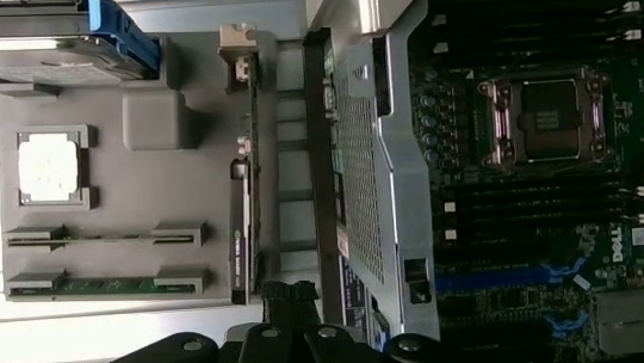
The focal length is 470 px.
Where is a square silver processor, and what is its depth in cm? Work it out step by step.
Position in the image: (51, 174)
Edge pixels: (53, 127), (56, 208)
Size in pixels = √((56 − 53)² + (208 − 127)²) = 81 px
True size ≈ 6.1 cm
Depth = focal length × true size ÷ size in pixels = 470 × 6.1 ÷ 81 = 35.4 cm
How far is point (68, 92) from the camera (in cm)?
36.2
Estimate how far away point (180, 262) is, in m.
0.36
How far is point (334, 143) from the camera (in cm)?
34.4
